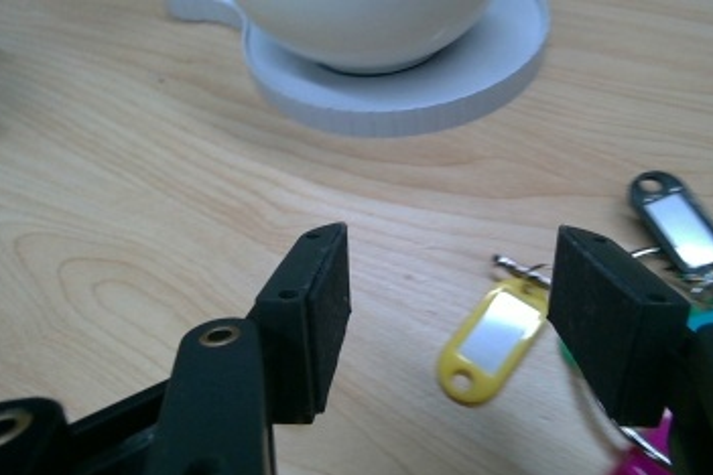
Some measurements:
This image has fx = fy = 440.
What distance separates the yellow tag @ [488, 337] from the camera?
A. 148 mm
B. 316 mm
A
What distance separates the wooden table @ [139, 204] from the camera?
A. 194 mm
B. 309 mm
A
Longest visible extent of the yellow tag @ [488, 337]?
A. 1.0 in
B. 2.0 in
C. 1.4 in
B
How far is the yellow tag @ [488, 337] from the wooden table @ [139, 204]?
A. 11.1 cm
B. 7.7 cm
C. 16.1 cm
C
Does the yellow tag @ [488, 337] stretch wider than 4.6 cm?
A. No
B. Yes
A
